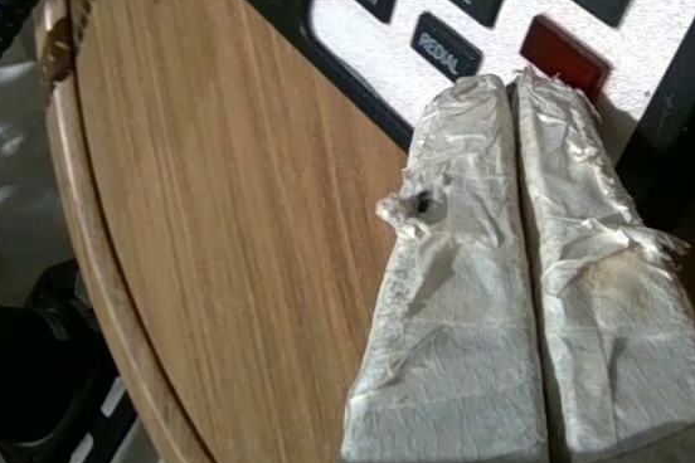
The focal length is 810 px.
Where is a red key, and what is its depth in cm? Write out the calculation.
Location: (564, 55)
Opposite edges: (527, 31), (603, 88)
Size in the image = sqrt((603 - 527)**2 + (88 - 31)**2) = 95 px
Real size ~ 1.5 cm
Distance = focal length * real size / size in the image = 810 * 1.5 / 95 = 12.8 cm
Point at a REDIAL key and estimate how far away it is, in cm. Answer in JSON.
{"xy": [445, 47], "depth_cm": 14.1}
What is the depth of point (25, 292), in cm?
61.9
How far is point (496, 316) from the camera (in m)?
0.081
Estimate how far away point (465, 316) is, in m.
0.081
